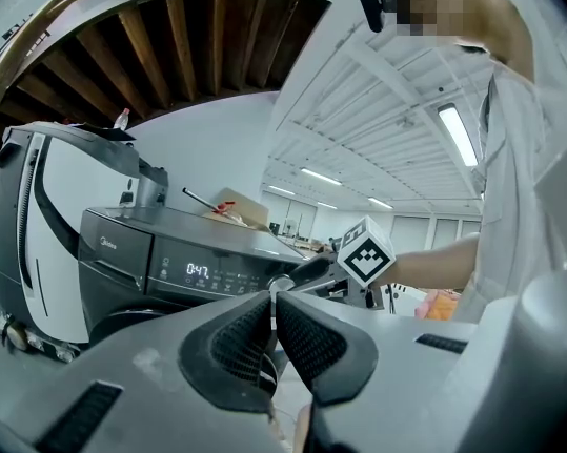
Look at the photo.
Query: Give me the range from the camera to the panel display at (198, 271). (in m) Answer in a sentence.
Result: From where the picture was taken, the panel display at (198, 271) is about 0.28 meters away.
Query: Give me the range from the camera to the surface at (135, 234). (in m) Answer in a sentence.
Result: From where the picture was taken, the surface at (135, 234) is about 0.23 meters away.
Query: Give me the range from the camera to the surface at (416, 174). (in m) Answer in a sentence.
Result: From where the picture was taken, the surface at (416, 174) is about 2.69 meters away.
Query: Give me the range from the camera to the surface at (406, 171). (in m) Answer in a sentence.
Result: From where the picture was taken, the surface at (406, 171) is about 2.74 meters away.
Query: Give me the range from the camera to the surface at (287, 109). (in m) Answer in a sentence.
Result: From where the picture was taken, the surface at (287, 109) is about 1.79 meters away.
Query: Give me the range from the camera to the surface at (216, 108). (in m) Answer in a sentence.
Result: From where the picture was taken, the surface at (216, 108) is about 1.38 meters away.
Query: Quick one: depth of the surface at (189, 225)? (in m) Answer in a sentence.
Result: The surface at (189, 225) appears at a camera distance of 0.43 meters.
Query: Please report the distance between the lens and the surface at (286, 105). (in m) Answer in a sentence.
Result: In camera coordinates, the surface at (286, 105) has a depth of 1.70 meters.
